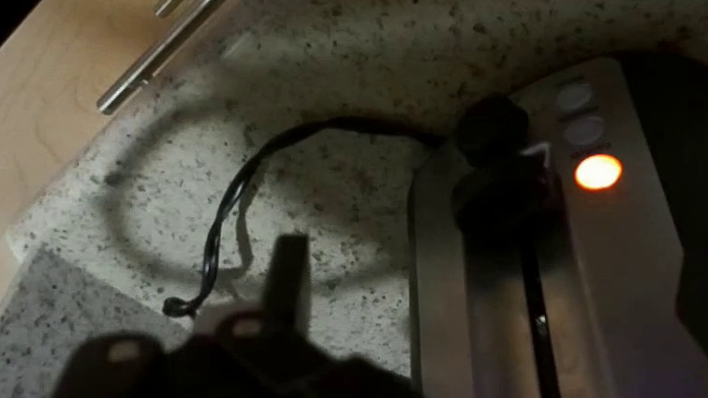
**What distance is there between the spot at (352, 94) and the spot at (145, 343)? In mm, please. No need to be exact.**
The vector from the spot at (352, 94) to the spot at (145, 343) has a length of 207 mm.

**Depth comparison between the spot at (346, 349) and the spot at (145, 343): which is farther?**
Between the spot at (346, 349) and the spot at (145, 343), the greater distance from the camera belongs to the spot at (346, 349).

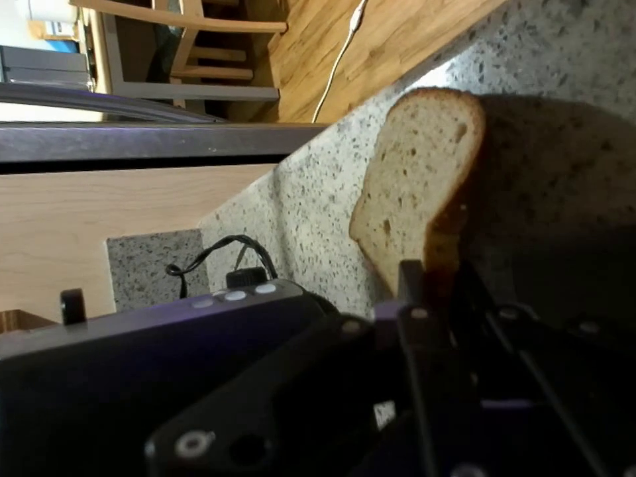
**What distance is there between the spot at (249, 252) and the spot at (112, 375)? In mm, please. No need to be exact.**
The vector from the spot at (249, 252) to the spot at (112, 375) has a length of 195 mm.

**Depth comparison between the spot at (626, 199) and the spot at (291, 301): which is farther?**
Between the spot at (626, 199) and the spot at (291, 301), the greater distance from the camera belongs to the spot at (291, 301).

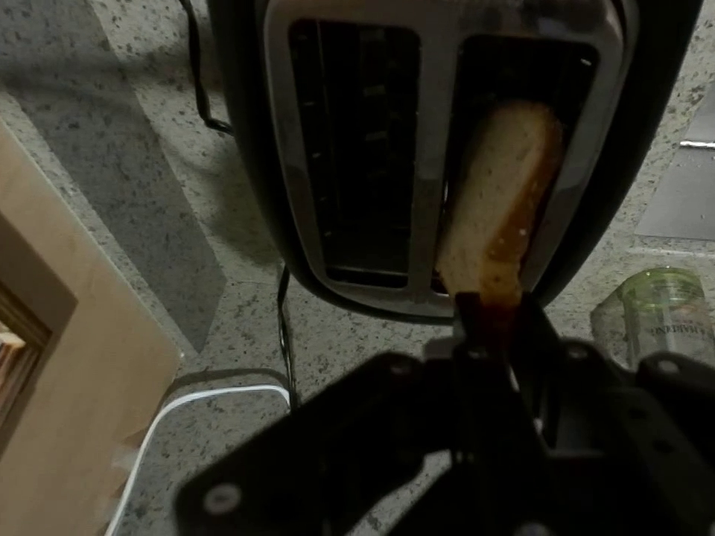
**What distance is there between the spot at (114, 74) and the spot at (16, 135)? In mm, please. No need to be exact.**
The vector from the spot at (114, 74) to the spot at (16, 135) has a length of 90 mm.

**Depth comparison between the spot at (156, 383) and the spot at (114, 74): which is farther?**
Between the spot at (156, 383) and the spot at (114, 74), the greater distance from the camera belongs to the spot at (156, 383).

